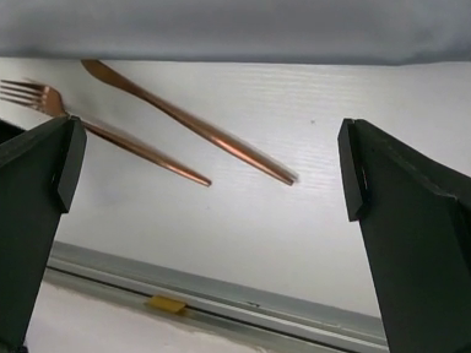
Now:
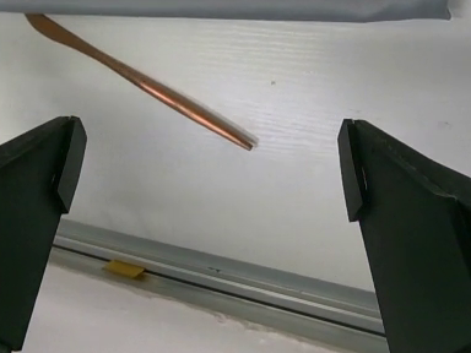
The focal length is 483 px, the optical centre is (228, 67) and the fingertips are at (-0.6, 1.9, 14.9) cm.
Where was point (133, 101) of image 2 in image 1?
[178, 139]
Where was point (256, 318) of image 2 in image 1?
[297, 352]
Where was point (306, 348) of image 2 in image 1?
out of view
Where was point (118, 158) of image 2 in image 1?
[162, 193]
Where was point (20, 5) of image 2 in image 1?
[77, 51]
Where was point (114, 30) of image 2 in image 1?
[164, 74]
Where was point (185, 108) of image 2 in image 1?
[228, 145]
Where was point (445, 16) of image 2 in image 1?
out of view
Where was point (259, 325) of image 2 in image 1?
out of view
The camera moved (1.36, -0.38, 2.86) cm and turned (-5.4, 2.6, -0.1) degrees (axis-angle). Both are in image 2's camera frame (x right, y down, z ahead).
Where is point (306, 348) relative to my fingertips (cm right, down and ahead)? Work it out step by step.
Match in image 1: out of view, so can't triangulate
Estimated depth ~ 33.1 cm
Right of the camera ~ 5.4 cm
Down from the camera ~ 19.5 cm
Offset = (right, down, depth) - fingertips = (5.4, 19.5, 33.1) - (-0.6, 1.9, 14.9) = (6.0, 17.6, 18.2) cm
Between the fingers? no
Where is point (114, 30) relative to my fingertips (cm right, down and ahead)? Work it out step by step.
Match in image 1: (164, 74)
Lens distortion: small
With the camera's turn undone = (164, 74) rotated by (5.4, -2.6, 0.1) degrees = (141, 28)
Disparity in x = 141 - 114 = 27 px
Pixels from centre = 141 - 228 = -87 px
Depth = (focal length * move right - pixels from centre * move ahead) / disparity = (483 * 1.36 - (-87) * 2.86) / 27 = (656.88 - (-248.82)) / 27 = 905.7 / 27 = 33.5 cm
Right of the camera = (x - centre x) * depth / focal length = (114 - 228) * 33.5 / 483 = -7.9 cm
Down from the camera = (y - centre y) * depth / focal length = (30 - 67) * 33.5 / 483 = -2.6 cm
Offset = (right, down, depth) - fingertips = (-7.9, -2.6, 33.5) - (-0.6, 1.9, 14.9) = (-7.3, -4.5, 18.6) cm
Between the fingers? no
